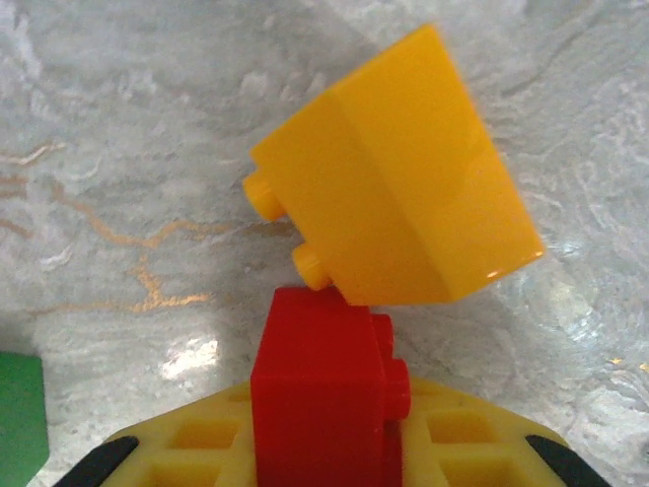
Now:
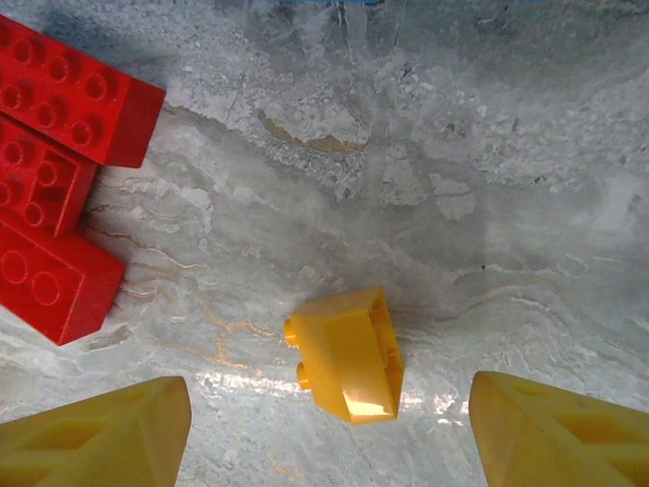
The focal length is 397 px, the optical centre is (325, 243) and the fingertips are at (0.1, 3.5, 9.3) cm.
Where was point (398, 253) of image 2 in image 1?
out of view
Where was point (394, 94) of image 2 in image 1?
out of view
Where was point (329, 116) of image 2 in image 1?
out of view
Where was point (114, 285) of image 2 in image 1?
out of view
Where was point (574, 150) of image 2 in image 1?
out of view
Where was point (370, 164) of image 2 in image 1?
out of view
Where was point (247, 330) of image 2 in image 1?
[183, 234]
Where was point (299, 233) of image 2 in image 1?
[215, 13]
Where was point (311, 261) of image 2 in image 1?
[255, 61]
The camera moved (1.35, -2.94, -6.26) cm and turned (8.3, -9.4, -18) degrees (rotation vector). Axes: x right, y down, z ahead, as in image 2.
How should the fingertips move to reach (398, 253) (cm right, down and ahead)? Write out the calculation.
Same point in image 1: out of view, so can't triangulate
Depth ≈ 13.2 cm
Right of the camera = (x - centre x) * depth / focal length = (398 - 325) * 13.2 / 397 = 2.4 cm
Down from the camera = (y - centre y) * depth / focal length = (253 - 243) * 13.2 / 397 = 0.3 cm
From the fingertips = (right, down, depth) - fingertips = (2.4, 0.3, 13.2) - (0.1, 3.5, 9.3) = (2.3, -3.2, 3.9) cm
Between the fingers? no
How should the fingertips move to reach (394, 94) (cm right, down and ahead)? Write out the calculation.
Same point in image 1: out of view, so can't triangulate
Depth ≈ 12.7 cm
Right of the camera = (x - centre x) * depth / focal length = (394 - 325) * 12.7 / 397 = 2.2 cm
Down from the camera = (y - centre y) * depth / focal length = (94 - 243) * 12.7 / 397 = -4.8 cm
From the fingertips = (right, down, depth) - fingertips = (2.2, -4.8, 12.7) - (0.1, 3.5, 9.3) = (2.1, -8.3, 3.4) cm
Between the fingers? no
